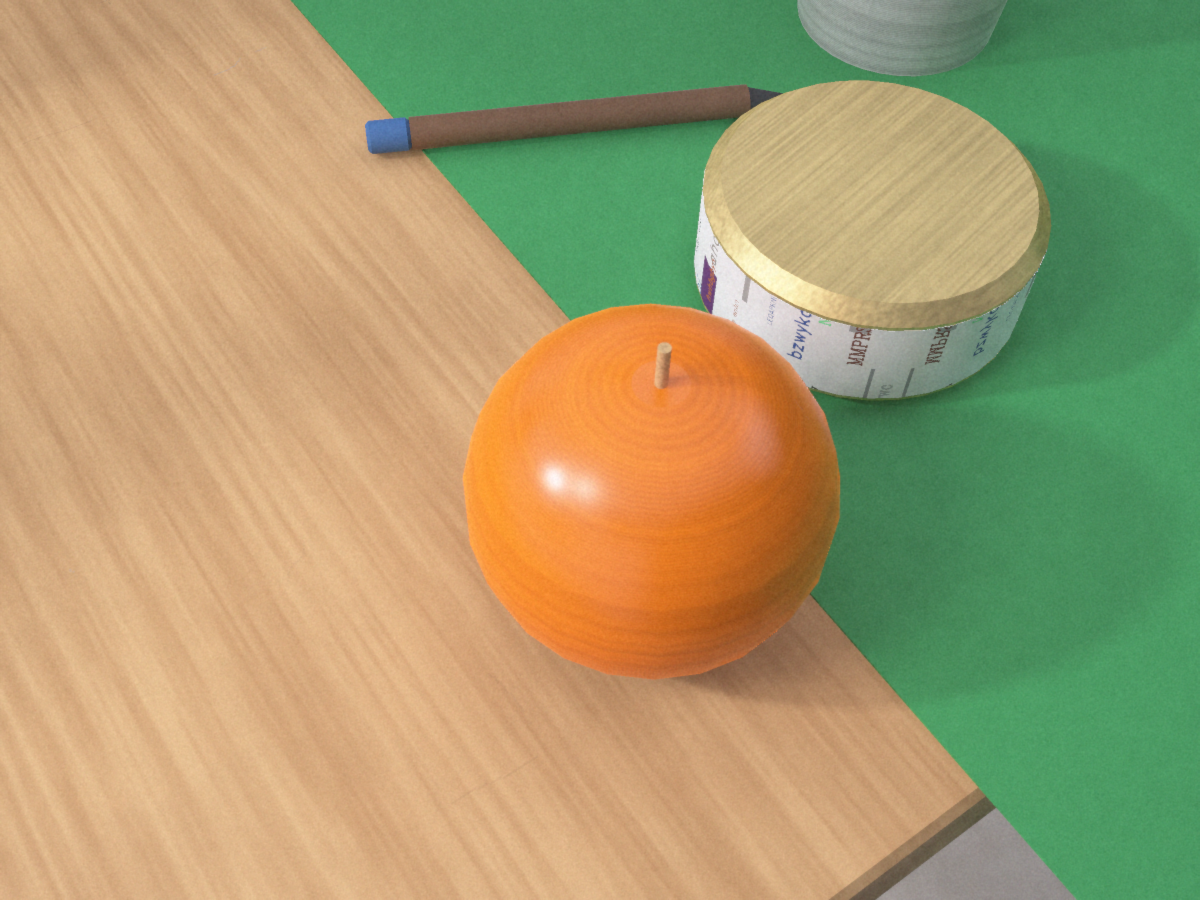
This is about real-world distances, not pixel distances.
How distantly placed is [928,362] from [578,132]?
0.417ft

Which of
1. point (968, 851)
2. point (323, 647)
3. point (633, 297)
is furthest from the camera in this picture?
point (968, 851)

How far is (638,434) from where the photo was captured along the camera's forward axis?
9.39 inches

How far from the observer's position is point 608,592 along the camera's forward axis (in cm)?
24.0

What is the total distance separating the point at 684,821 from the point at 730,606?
0.053m

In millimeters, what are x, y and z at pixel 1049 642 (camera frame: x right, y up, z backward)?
(98, -42, -293)

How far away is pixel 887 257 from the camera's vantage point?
0.311m

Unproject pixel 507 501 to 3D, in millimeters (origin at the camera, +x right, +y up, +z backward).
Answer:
(-17, -9, -246)

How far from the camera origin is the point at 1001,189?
32.5cm

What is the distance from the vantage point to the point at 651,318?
10.15 inches

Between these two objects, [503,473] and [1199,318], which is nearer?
[503,473]

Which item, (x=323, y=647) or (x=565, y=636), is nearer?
(x=565, y=636)

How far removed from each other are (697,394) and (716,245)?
0.289 feet

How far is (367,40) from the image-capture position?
1.335 feet

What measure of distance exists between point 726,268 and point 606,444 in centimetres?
9.7

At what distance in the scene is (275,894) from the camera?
0.849 ft

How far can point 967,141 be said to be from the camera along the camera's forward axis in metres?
0.335
